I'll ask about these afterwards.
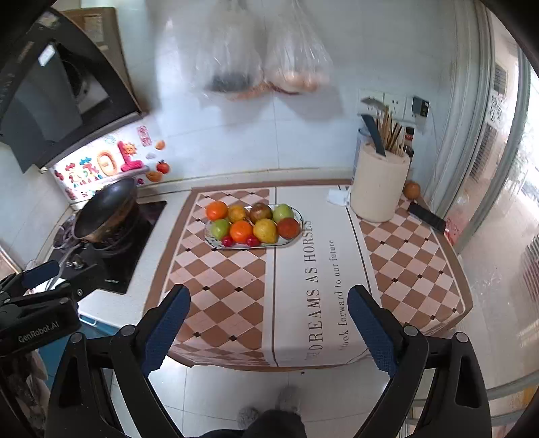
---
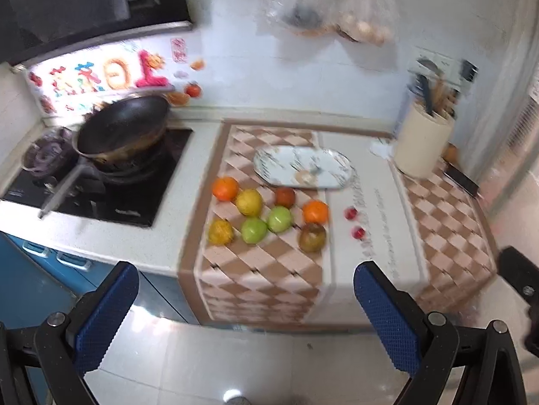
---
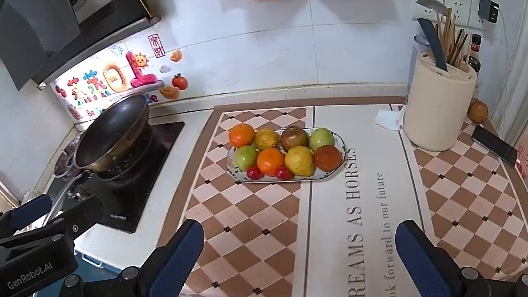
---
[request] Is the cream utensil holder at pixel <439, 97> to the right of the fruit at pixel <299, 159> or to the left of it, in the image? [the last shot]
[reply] right
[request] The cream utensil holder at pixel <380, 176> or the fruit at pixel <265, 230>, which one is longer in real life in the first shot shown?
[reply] cream utensil holder
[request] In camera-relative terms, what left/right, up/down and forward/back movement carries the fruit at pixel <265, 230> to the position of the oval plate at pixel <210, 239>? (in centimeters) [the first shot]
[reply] 15 left, then 3 down, then 5 forward
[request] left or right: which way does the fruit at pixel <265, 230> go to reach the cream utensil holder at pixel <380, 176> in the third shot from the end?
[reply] right
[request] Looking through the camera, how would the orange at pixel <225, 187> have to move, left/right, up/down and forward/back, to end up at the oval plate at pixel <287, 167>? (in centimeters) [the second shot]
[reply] 16 right, then 6 up, then 10 forward
